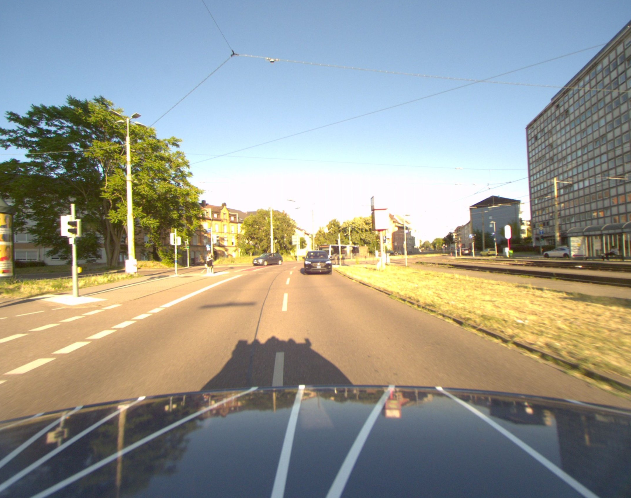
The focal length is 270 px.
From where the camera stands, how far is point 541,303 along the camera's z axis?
329 inches

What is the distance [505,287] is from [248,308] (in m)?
10.3

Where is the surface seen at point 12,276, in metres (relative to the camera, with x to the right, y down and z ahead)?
(-17.16, 1.55, 14.10)

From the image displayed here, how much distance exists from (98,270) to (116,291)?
21.6 meters

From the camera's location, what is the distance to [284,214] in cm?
5909

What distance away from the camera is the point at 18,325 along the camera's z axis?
20.3ft

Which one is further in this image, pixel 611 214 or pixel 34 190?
pixel 611 214

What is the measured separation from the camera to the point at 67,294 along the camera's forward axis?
36.9 feet

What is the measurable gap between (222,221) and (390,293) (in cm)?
6444

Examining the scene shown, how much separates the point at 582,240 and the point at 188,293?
109 ft

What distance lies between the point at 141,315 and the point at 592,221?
6725 cm

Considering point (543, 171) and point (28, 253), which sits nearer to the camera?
point (28, 253)

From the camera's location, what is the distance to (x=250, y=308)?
786 cm

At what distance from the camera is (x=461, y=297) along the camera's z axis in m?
9.11

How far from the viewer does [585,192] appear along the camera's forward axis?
165 ft

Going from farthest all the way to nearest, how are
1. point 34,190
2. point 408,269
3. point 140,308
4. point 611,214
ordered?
point 611,214 → point 34,190 → point 408,269 → point 140,308

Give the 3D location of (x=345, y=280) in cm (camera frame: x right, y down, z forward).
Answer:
(160, 179, 1526)

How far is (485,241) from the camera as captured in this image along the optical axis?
7136cm

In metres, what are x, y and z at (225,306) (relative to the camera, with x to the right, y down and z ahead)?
(-2.88, 1.82, 8.24)

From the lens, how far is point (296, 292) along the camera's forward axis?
11.0 m

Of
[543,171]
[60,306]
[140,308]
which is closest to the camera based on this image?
[140,308]

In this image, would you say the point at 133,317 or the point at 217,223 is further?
the point at 217,223

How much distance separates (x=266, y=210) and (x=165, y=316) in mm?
54346
